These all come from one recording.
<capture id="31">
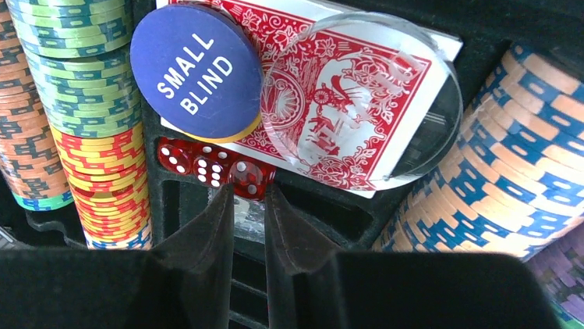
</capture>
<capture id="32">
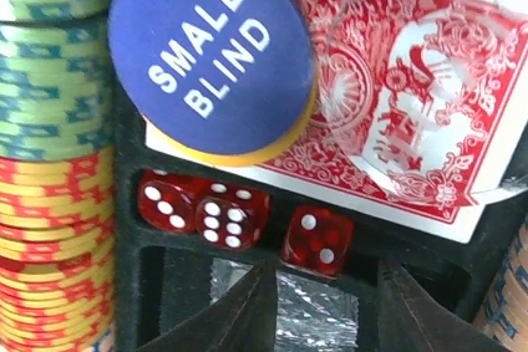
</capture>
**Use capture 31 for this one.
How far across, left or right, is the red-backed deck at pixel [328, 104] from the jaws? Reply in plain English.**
2.5 cm right to line up with the red-backed deck at pixel [328, 104].

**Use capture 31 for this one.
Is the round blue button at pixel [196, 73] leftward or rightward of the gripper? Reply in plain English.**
The round blue button at pixel [196, 73]? left.

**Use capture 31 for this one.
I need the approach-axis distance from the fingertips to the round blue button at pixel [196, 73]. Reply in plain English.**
Roughly 0.7 cm.

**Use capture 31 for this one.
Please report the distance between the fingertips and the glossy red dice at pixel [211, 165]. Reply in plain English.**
It measures 2.0 cm.

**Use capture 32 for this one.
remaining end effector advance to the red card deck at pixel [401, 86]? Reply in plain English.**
1.4 cm more.

